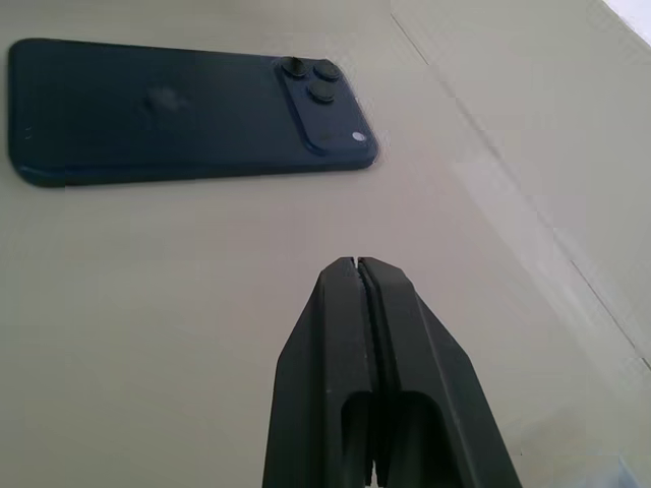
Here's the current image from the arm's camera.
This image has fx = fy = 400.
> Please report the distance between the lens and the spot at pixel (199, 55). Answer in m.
around 0.207 m
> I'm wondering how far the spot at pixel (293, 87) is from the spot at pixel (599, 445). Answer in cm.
around 22.7 cm
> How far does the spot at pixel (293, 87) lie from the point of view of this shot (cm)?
around 21.9 cm
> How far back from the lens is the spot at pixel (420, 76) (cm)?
around 29.2 cm
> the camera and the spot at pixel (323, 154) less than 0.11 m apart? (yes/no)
no
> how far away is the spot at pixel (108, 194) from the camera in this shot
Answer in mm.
around 162 mm
